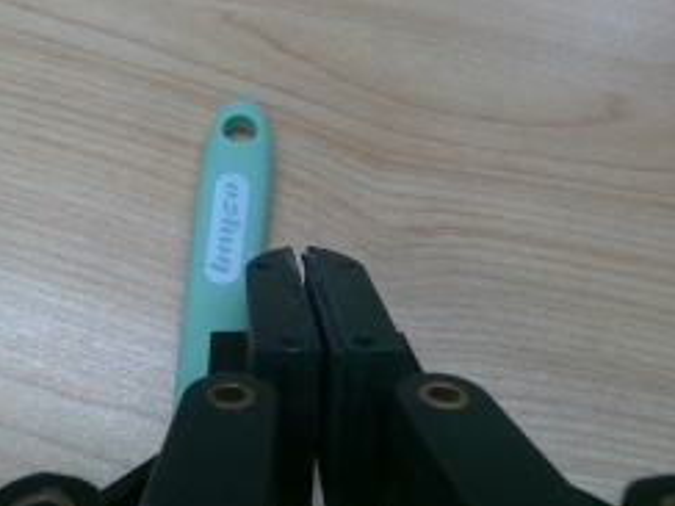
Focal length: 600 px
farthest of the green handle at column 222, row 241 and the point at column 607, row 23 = point at column 607, row 23
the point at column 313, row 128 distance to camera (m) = 0.140
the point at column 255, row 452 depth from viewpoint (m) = 0.060
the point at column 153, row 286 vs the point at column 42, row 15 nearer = point at column 153, row 286
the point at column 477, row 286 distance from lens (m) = 0.130
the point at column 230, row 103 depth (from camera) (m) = 0.133
